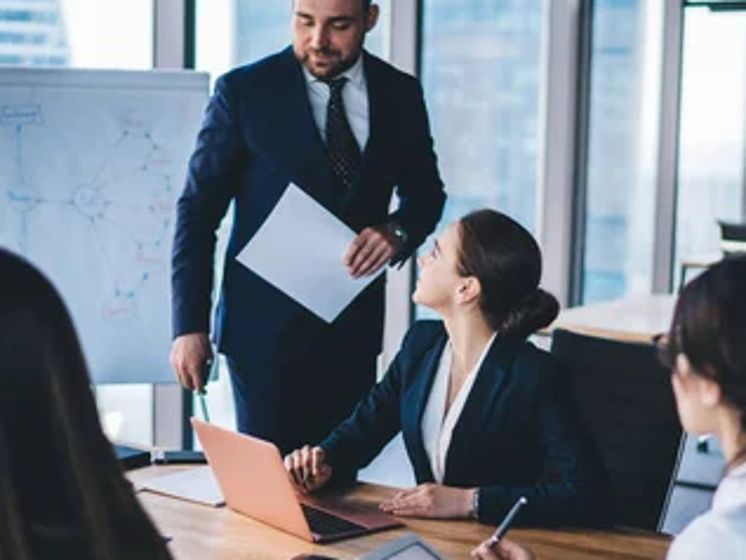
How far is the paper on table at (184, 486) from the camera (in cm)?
228.5
